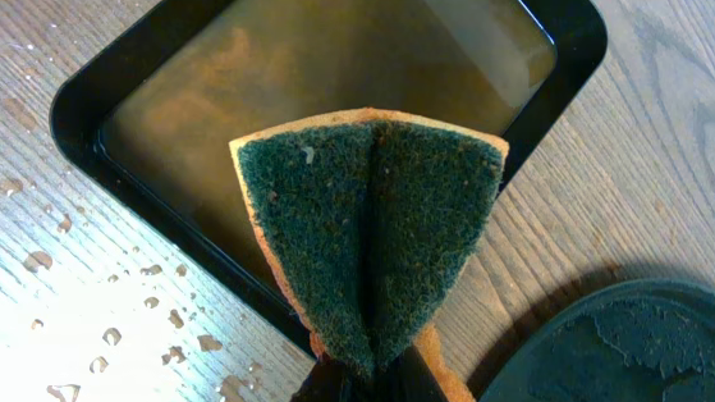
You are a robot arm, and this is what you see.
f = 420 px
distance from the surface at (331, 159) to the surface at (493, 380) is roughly 24cm
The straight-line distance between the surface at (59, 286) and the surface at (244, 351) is 10cm.
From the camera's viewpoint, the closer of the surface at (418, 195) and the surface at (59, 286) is the surface at (418, 195).
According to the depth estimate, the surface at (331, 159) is 8cm from the camera.
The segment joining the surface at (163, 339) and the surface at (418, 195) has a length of 20cm.
